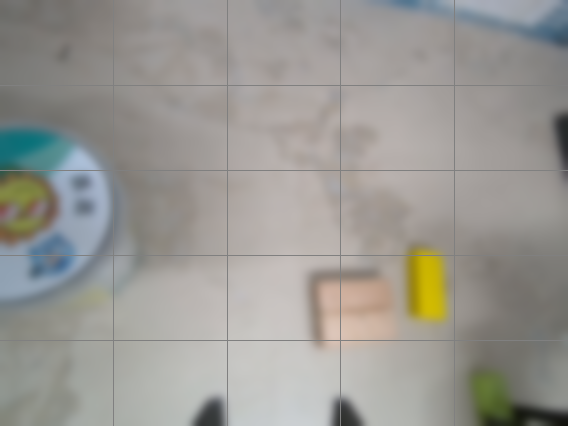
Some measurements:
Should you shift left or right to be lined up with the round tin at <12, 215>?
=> left
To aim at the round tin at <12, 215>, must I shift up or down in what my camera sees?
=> up
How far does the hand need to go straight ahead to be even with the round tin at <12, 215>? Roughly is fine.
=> 2 inches
